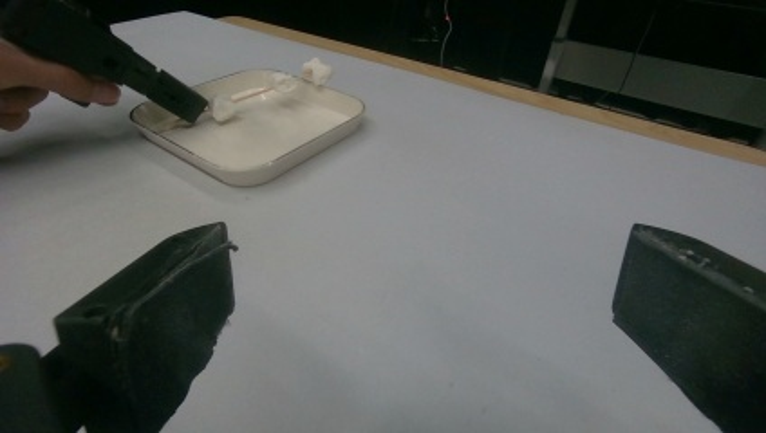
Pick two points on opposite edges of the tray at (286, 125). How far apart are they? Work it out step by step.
True size ≈ 15.5 cm
Edges: (172, 153), (347, 96)
Size in pixels = sqrt((347 - 172)^2 + (153 - 96)^2) = 184 px
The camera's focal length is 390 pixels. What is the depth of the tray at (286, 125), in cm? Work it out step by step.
Depth = focal length * true size / size in pixels = 390 * 15.5 / 184 = 32.9 cm
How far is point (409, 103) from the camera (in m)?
0.394
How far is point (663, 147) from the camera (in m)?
0.351
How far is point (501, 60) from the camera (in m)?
1.692
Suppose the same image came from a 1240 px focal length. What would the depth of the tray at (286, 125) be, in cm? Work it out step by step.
Depth = focal length * true size / size in pixels = 1240 * 15.5 / 184 = 104.5 cm
